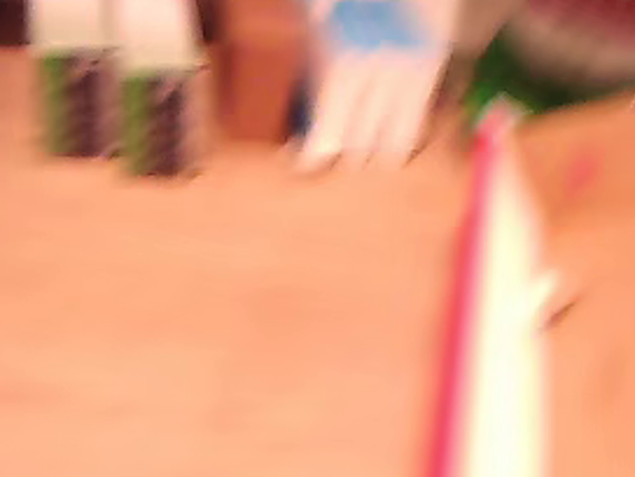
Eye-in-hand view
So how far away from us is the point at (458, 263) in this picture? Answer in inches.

17.3 inches

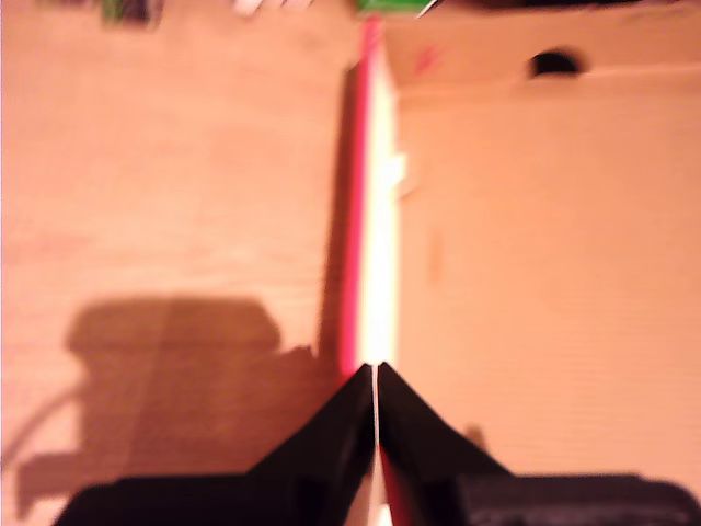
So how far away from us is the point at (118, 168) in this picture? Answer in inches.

10.6 inches

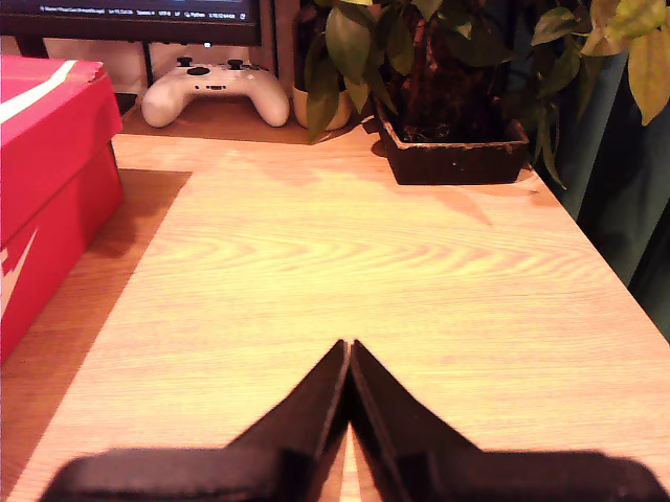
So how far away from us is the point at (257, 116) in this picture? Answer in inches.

22.0 inches

